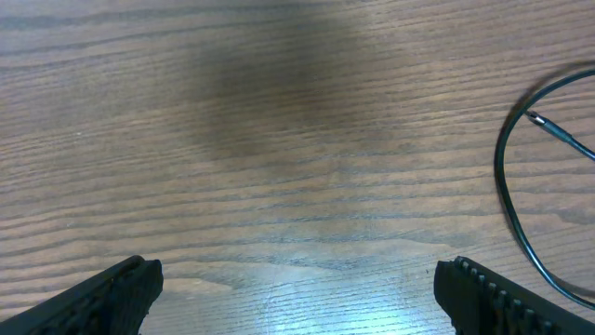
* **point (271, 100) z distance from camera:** 22.7 cm
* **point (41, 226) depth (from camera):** 22.9 cm
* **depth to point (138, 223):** 22.6 cm
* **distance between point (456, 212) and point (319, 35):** 16.6 cm
